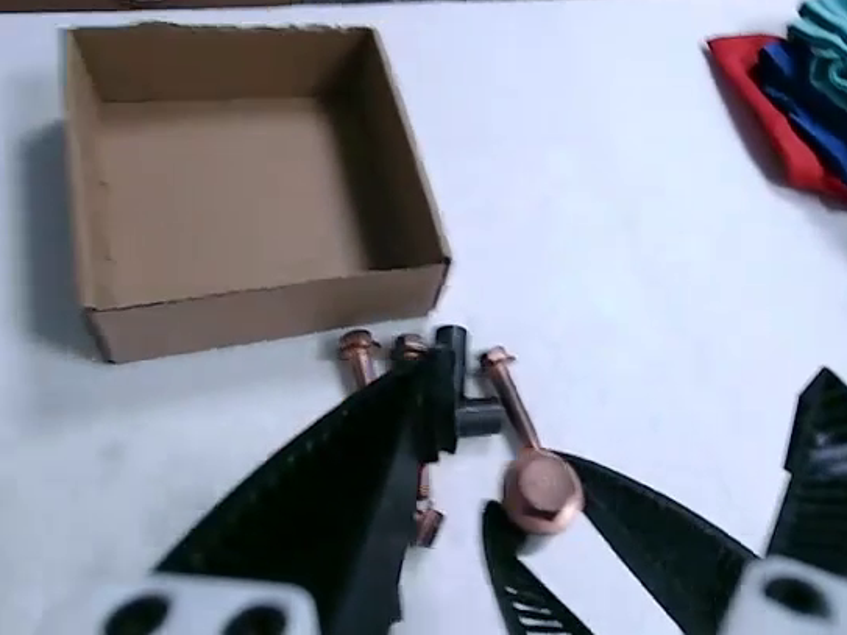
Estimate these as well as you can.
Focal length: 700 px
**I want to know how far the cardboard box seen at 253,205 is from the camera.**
37 cm.

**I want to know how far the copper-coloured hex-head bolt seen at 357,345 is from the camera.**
33 cm.

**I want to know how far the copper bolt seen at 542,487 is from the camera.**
17 cm.

